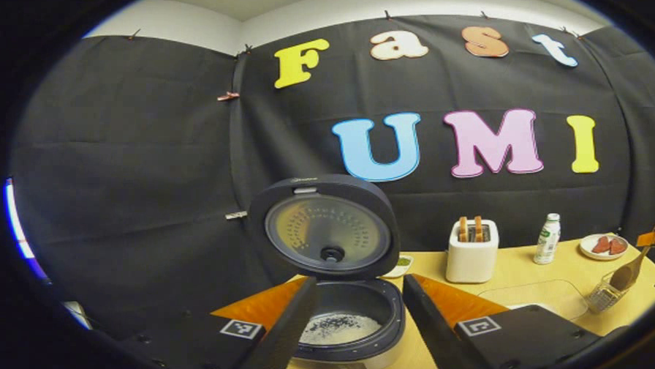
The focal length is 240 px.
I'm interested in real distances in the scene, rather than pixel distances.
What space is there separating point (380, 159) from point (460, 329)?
831 millimetres

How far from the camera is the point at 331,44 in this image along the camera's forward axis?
2.798 feet

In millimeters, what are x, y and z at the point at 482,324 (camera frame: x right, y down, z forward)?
(58, 63, 60)

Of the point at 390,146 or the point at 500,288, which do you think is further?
the point at 390,146

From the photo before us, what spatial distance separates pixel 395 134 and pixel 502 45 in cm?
60.0

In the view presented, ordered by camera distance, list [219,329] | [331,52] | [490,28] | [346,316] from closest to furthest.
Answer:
[219,329] < [346,316] < [490,28] < [331,52]

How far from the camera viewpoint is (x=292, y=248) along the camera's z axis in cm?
43.3

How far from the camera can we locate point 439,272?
608 millimetres

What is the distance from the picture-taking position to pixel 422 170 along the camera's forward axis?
0.792 metres

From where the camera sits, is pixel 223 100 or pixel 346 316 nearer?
pixel 346 316

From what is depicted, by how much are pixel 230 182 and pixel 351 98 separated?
2.401ft

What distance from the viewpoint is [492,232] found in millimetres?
522

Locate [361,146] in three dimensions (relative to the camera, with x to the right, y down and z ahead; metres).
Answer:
(0.129, -0.166, 0.882)

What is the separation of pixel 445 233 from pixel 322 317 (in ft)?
1.979

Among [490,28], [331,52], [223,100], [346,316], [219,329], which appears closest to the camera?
[219,329]

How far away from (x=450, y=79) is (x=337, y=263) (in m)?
0.773

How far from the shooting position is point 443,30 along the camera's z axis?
2.048ft

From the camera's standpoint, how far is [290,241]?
425mm

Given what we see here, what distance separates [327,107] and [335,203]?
689 mm

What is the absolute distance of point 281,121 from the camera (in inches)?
39.56

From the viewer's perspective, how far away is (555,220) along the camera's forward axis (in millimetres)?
411

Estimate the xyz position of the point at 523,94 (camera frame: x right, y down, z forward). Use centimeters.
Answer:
(65.8, -36.3, 52.9)

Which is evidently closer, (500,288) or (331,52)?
(500,288)
